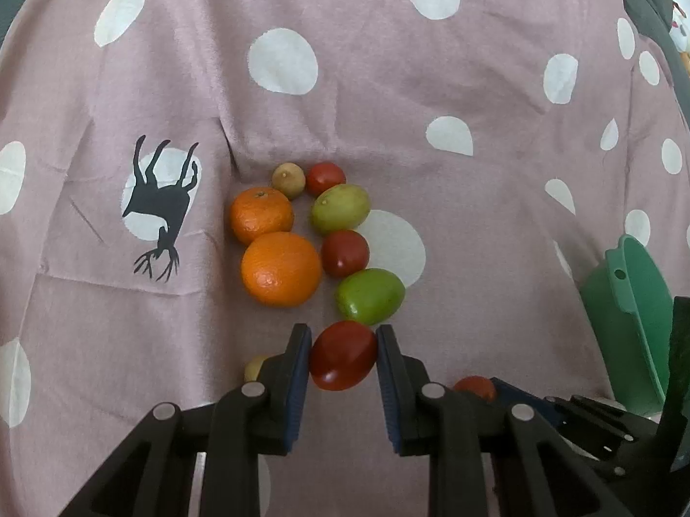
- To get the dark red tomato located at (344,352) over to the tan fruit located at (287,179), would it have to move closer to the camera or farther from the camera?
= farther
- Imagine sliding the cloth located at (506,119) to where the dark red tomato located at (344,352) is: how far left/right, up/down and forward/back does it go, by the camera's axes? In centimetres, please. Count left and up and forward as positive.
= [18.8, -19.8, -18.2]
- vertically in the picture, does the dark red tomato located at (344,352) go down or up to reach the tan fruit located at (287,179)?
= up
- I need the cloth located at (506,119) at the tan fruit located at (287,179). Do I move it left or right in the picture?
= left
- Is the width of the dark red tomato located at (344,352) shorter than 1 centimeter?
= Nope
